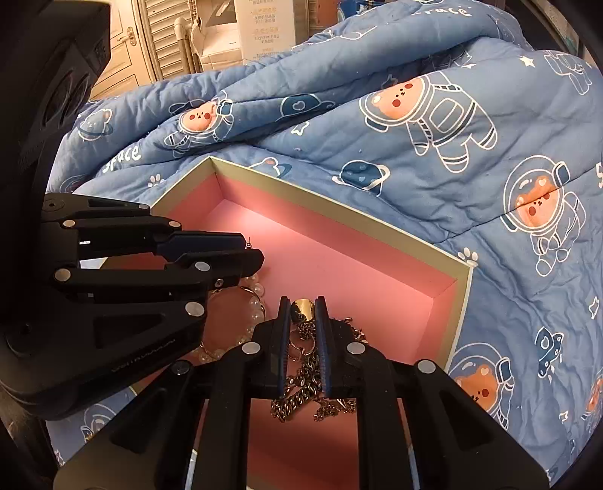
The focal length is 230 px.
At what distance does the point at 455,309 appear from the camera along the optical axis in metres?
0.10

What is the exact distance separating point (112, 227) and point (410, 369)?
14.4cm

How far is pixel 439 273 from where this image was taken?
0.12m

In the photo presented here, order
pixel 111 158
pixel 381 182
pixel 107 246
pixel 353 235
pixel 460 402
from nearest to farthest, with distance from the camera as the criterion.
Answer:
pixel 460 402 < pixel 107 246 < pixel 353 235 < pixel 381 182 < pixel 111 158

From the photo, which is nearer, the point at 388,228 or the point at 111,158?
the point at 388,228

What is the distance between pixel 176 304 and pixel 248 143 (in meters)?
0.22

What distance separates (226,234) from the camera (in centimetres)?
13.5

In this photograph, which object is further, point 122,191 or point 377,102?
point 122,191

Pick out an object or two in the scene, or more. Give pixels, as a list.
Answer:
- white carton (264,29)
- pearl bracelet (253,297)
- metal chain (306,380)
- slatted door (166,34)

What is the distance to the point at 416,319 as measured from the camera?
0.14 meters

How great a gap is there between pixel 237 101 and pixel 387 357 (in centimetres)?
24.9

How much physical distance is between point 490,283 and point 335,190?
6.23 inches

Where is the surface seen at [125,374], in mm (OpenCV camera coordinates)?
(-48, 36, 42)

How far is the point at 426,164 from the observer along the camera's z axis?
6.16 inches

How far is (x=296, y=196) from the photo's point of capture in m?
0.15

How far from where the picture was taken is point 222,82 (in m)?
0.21

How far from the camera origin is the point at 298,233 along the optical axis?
0.18 meters

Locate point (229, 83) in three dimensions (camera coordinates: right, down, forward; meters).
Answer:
(-0.082, -0.184, 0.212)
